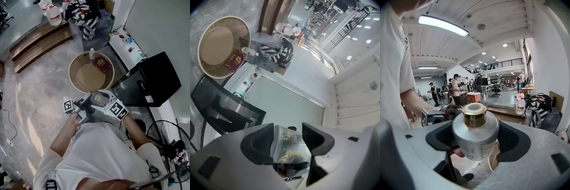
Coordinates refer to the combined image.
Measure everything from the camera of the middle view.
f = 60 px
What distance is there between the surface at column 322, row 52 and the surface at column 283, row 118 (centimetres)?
648.9
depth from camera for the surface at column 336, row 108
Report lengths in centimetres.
132.4
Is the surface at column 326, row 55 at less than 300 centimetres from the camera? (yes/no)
no
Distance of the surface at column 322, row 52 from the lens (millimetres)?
3936
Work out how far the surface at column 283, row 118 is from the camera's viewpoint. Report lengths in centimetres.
109.2
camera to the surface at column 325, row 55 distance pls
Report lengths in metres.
4.044
